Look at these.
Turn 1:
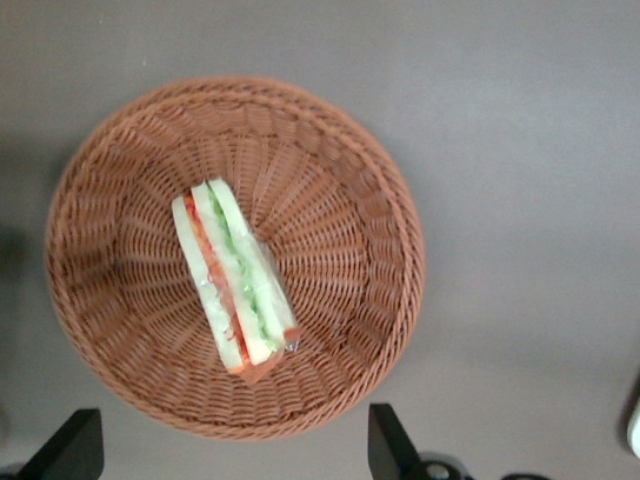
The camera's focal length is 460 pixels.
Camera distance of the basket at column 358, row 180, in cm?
about 35.8 centimetres
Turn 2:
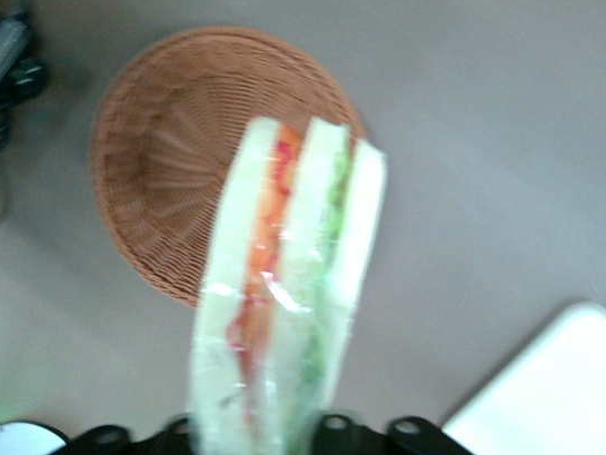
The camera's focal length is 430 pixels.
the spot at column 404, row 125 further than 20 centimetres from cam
yes
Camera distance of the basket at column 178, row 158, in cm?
about 49.1 centimetres
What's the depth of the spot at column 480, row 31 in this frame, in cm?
about 43.7 centimetres
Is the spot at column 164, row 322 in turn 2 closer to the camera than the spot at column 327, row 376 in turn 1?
no
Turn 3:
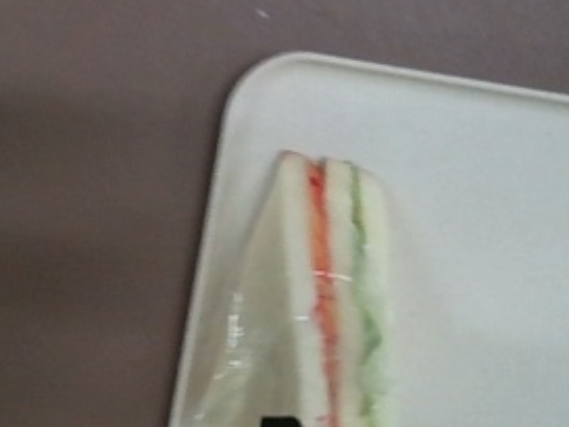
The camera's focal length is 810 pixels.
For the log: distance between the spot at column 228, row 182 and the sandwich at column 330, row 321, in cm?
about 7.9 centimetres
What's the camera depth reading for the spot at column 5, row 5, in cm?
about 35.2 centimetres
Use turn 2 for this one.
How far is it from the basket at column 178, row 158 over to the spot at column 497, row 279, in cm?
about 39.2 centimetres
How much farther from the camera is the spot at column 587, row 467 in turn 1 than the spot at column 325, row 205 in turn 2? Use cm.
31.2 centimetres
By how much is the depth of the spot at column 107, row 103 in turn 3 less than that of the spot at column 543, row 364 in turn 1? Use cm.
6.9 centimetres
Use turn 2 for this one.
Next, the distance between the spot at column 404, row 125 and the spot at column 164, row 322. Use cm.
about 38.2 centimetres
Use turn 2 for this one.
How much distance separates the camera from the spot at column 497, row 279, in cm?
about 49.1 centimetres
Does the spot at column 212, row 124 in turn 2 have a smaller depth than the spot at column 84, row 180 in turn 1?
no
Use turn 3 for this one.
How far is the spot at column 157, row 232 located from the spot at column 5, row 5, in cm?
about 12.8 centimetres
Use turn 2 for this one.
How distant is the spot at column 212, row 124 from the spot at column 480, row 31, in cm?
about 29.6 centimetres
